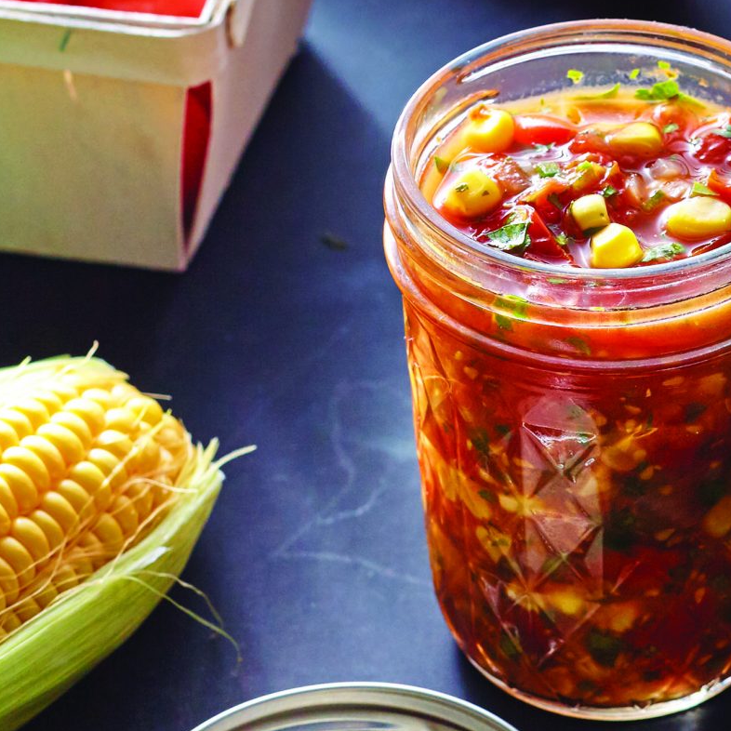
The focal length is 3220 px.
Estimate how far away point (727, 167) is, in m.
0.626
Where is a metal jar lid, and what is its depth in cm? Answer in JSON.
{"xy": [335, 730], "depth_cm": 61.8}
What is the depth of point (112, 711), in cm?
64.8
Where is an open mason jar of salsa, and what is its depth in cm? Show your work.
Location: (613, 352)
Edge pixels: (607, 21), (618, 712)
Size in pixels = √((618 - 607)² + (712 - 21)²) = 691 px
Real size ≈ 13.2 cm
Distance from the camera = focal length · real size / size in pixels = 3220 · 13.2 / 691 = 61.5 cm
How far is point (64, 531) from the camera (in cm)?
63.5
